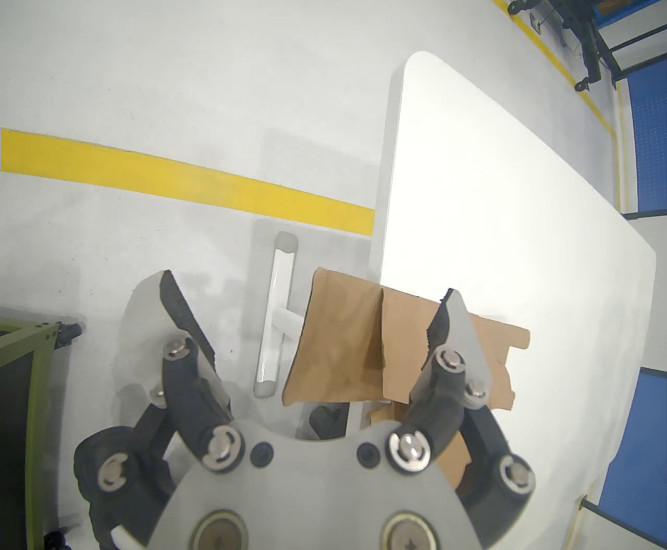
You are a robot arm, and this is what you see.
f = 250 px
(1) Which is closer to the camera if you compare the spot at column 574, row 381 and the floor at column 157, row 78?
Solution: Comparing the spot at column 574, row 381 and the floor at column 157, row 78, the smaller distance from the camera belongs to the spot at column 574, row 381.
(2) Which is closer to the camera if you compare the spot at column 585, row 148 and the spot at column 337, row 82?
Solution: Comparing the spot at column 585, row 148 and the spot at column 337, row 82, the smaller distance from the camera belongs to the spot at column 337, row 82.
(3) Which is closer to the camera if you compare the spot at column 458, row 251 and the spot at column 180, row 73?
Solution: Comparing the spot at column 458, row 251 and the spot at column 180, row 73, the smaller distance from the camera belongs to the spot at column 458, row 251.
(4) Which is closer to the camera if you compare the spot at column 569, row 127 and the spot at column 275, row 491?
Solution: Comparing the spot at column 569, row 127 and the spot at column 275, row 491, the smaller distance from the camera belongs to the spot at column 275, row 491.
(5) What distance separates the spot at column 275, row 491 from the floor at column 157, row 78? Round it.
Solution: The spot at column 275, row 491 and the floor at column 157, row 78 sit about 91 cm from each other.
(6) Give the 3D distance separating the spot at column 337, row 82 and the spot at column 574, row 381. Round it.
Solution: The direct distance between the spot at column 337, row 82 and the spot at column 574, row 381 works out to 103 cm.
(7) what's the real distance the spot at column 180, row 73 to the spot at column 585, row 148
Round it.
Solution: The segment joining the spot at column 180, row 73 and the spot at column 585, row 148 has a length of 280 cm.
